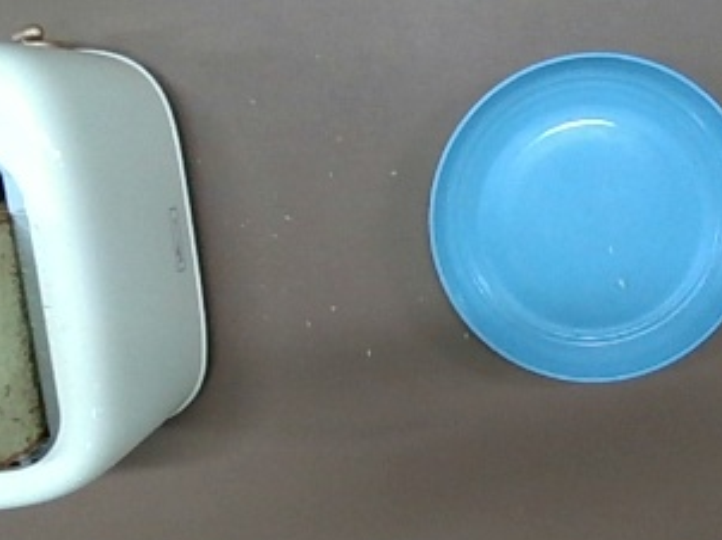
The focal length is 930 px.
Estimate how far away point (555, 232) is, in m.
0.571
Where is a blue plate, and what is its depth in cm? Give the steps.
Pixel: (594, 192)
Edges: (596, 53), (596, 381)
Apparent size = 381 - 53 = 328 px
Actual size: about 19.9 cm
Distance = focal length * actual size / apparent size = 930 * 19.9 / 328 = 56.4 cm
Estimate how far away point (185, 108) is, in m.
0.572
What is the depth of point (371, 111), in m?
0.572
